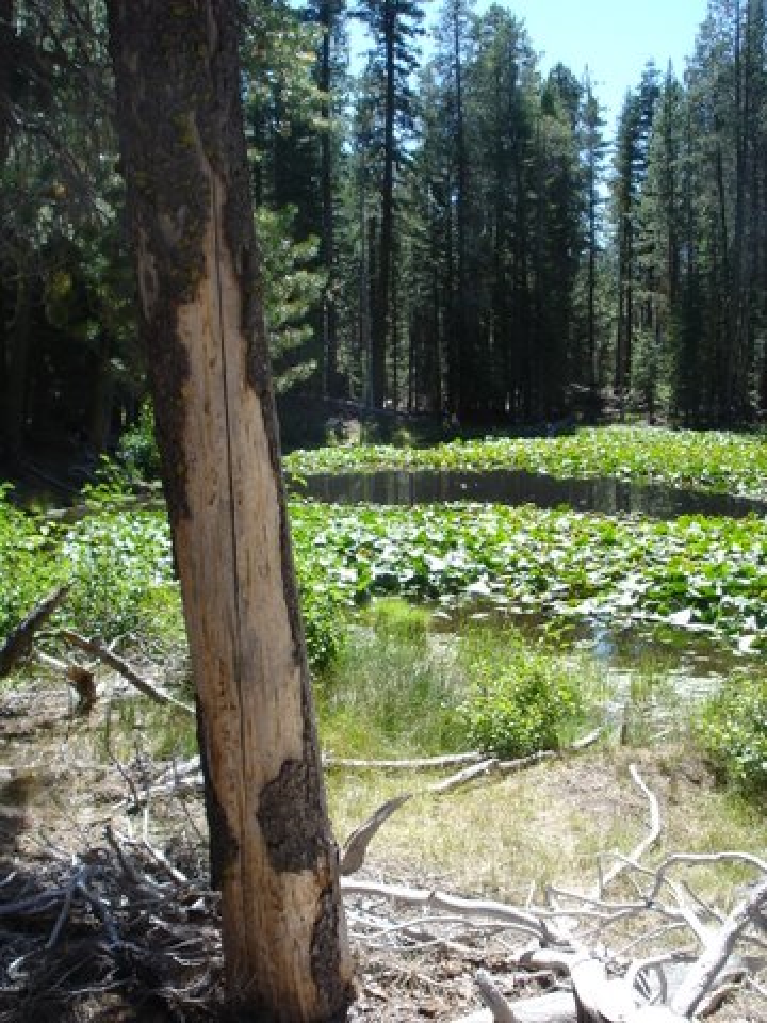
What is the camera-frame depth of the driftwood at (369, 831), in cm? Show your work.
Edge pixels: (403, 794), (344, 876)
Real size across the view ≈ 28.3 cm
Size in the image = √((403 - 344)² + (876 - 794)²) = 101 px
Focal length ≈ 1090 px
Depth = focal length · real size / size in the image = 1090 · 28.3 / 101 = 305.4 cm
